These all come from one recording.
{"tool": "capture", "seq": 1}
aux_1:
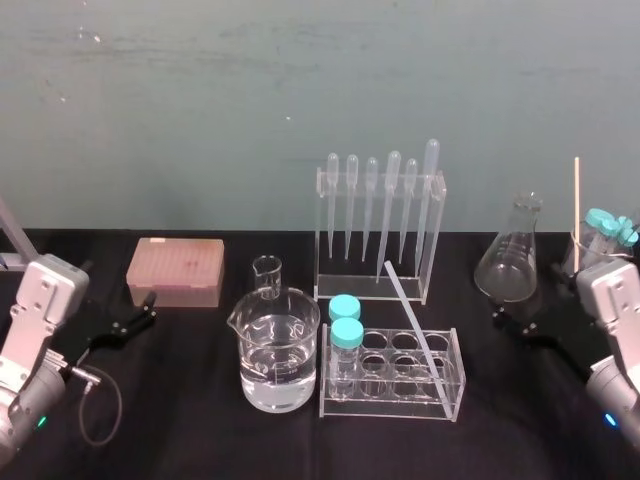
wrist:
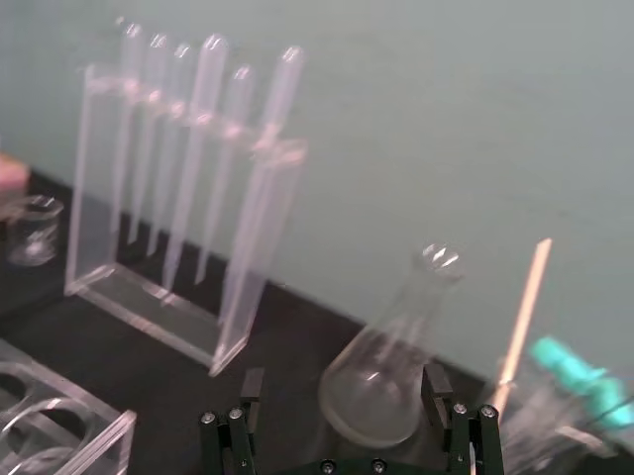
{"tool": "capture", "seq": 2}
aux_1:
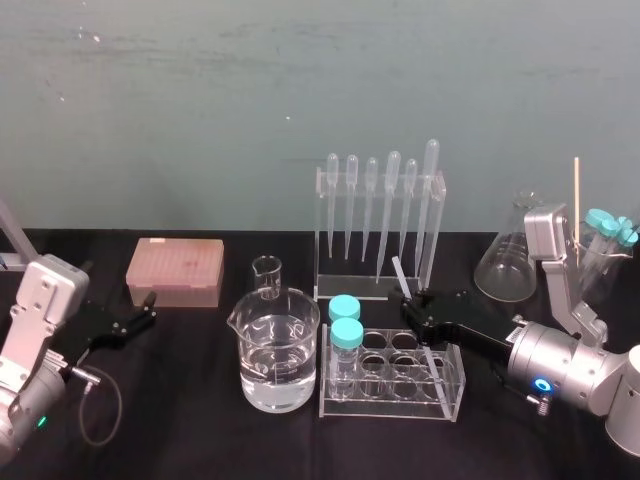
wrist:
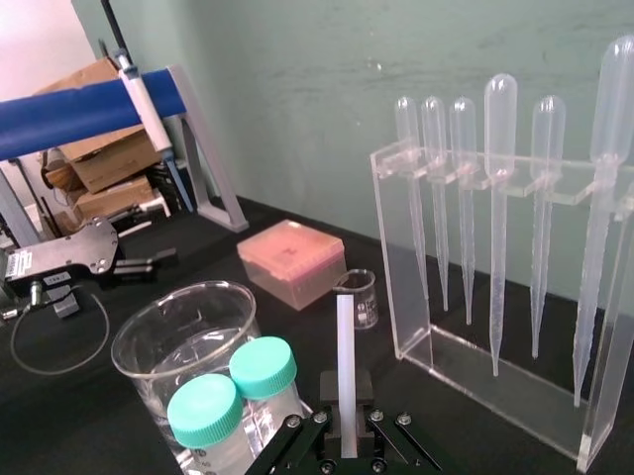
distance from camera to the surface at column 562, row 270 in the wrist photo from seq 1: 60 cm
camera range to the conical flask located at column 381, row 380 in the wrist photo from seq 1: 30 cm
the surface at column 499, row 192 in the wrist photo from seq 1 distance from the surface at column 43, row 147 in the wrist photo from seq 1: 93 cm
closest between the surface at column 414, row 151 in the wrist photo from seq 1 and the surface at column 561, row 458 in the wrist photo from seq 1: The surface at column 561, row 458 in the wrist photo from seq 1
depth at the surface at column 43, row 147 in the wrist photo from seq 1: 85 cm
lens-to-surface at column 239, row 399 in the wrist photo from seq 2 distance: 19 cm
